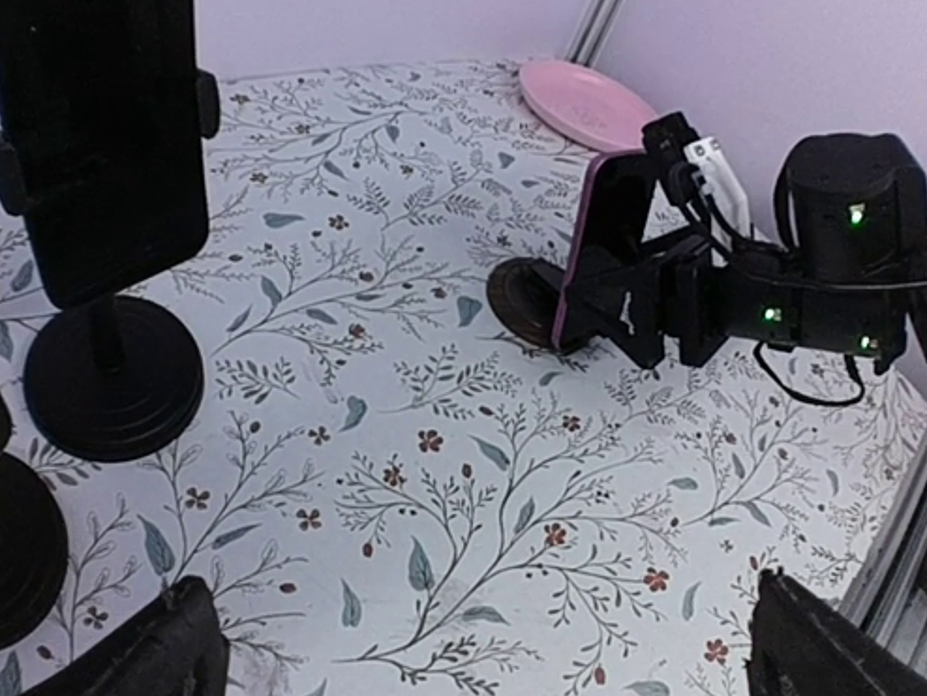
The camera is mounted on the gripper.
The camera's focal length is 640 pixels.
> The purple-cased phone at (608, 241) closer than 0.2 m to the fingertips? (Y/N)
N
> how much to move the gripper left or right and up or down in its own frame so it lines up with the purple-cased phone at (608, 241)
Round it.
You'd move 8 cm to the right and 6 cm down.
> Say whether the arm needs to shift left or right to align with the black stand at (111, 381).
Hmm, left.
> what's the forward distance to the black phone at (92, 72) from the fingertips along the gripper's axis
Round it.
Approximately 12 cm.
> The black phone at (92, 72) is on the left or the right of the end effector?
Left, that's it.
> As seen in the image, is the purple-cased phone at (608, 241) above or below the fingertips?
In the image, the purple-cased phone at (608, 241) is above the fingertips.
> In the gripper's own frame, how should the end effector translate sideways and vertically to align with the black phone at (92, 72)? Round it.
The in-plane displacement from the gripper axis to the black phone at (92, 72) amounts to 12 cm to the left and 8 cm up.
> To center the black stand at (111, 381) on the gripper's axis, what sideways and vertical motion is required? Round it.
Aligning the claw with the black stand at (111, 381) in the gripper's own frame takes 21 cm to the left and 9 cm down.
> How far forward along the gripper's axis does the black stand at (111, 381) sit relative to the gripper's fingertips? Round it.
Roughly 20 cm.
